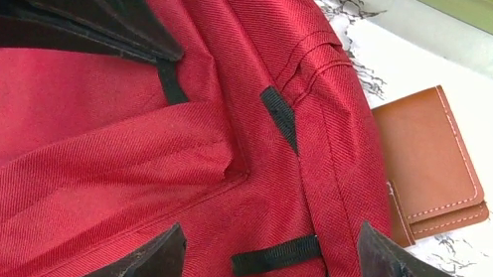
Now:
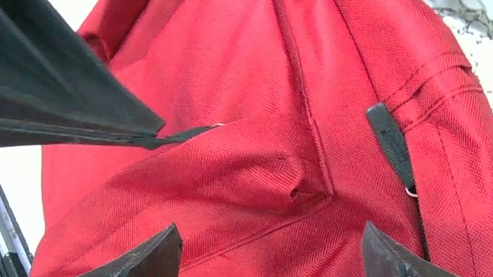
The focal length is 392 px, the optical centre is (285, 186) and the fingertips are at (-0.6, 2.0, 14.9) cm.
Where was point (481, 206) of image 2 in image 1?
[351, 167]
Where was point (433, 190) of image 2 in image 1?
[313, 156]
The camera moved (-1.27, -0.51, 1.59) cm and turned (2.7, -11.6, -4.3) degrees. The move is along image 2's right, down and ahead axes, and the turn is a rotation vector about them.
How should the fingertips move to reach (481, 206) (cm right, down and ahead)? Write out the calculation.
Same point in image 1: (351, 167)
Lens distortion: small
With the camera's turn undone = (351, 167) rotated by (-2.7, 11.6, 4.3) degrees = (437, 193)
Parallax in x = 437 - 481 = -44 px
Pixels from centre = 437 - 285 = 152 px
Depth = (focal length * move right - pixels from centre * move ahead) / parallax = (392 * (-1.27) - 152 * 1.59) / (-44) = (-497.84 - 241.68) / (-44) = -739.52 / (-44) = 16.8 cm
Right of the camera = (x - centre x) * depth / focal length = (481 - 285) * 16.8 / 392 = 8.4 cm
Down from the camera = (y - centre y) * depth / focal length = (206 - 186) * 16.8 / 392 = 0.9 cm
Offset = (right, down, depth) - fingertips = (8.4, 0.9, 16.8) - (-0.6, 2.0, 14.9) = (9.0, -1.1, 1.9) cm
Would the fingertips close on that exact spot? no
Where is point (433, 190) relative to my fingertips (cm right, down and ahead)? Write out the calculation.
Same point in image 1: (313, 156)
Lens distortion: small
With the camera's turn undone = (313, 156) rotated by (-2.7, 11.6, 4.3) degrees = (396, 179)
Parallax in x = 396 - 433 = -37 px
Pixels from centre = 396 - 285 = 111 px
Depth = (focal length * move right - pixels from centre * move ahead) / parallax = (392 * (-1.27) - 111 * 1.59) / (-37) = (-497.84 - 176.49) / (-37) = -674.33 / (-37) = 18.2 cm
Right of the camera = (x - centre x) * depth / focal length = (433 - 285) * 18.2 / 392 = 6.9 cm
Down from the camera = (y - centre y) * depth / focal length = (190 - 186) * 18.2 / 392 = 0.2 cm
Offset = (right, down, depth) - fingertips = (6.9, 0.2, 18.2) - (-0.6, 2.0, 14.9) = (7.5, -1.8, 3.3) cm
Would the fingertips close on that exact spot? no
